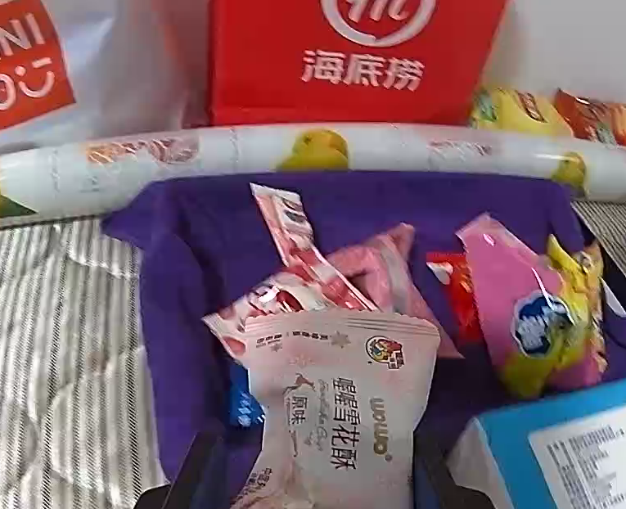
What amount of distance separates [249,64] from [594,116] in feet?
1.378

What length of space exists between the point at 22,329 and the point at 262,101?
239 mm

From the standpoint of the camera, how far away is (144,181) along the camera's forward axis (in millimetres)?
316

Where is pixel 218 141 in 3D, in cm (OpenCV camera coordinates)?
(-6.3, -7.7, 32.9)

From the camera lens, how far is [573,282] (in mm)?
251

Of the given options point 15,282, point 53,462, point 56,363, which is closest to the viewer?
point 53,462

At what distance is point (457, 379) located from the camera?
10.86 inches

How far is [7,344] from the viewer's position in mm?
253

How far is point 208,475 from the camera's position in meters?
0.095

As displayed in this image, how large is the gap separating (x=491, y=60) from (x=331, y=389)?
1.703ft

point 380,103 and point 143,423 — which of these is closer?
point 143,423

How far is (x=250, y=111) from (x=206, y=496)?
33.2 centimetres

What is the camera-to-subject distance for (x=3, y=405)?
22.5 centimetres

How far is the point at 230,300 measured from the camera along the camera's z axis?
0.291 metres

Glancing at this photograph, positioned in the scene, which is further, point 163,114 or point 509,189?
point 509,189

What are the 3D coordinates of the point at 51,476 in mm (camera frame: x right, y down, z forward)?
(-128, 104, 203)

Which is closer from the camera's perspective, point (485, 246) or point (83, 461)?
point (83, 461)

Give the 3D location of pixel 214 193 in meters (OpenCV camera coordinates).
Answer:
(-0.064, -0.041, 0.327)

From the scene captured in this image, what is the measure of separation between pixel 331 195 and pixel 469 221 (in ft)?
0.366

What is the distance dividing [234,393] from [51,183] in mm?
187

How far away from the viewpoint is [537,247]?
14.93 inches

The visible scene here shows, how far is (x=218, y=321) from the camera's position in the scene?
260mm

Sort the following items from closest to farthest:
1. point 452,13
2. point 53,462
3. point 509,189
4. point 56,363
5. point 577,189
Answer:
point 53,462, point 56,363, point 452,13, point 509,189, point 577,189
